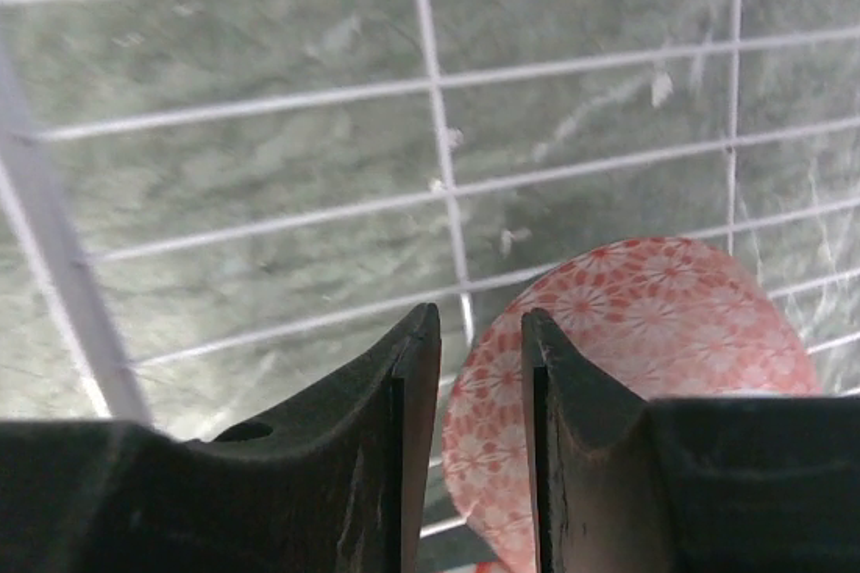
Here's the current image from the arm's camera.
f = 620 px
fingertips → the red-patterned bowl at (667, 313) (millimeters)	50
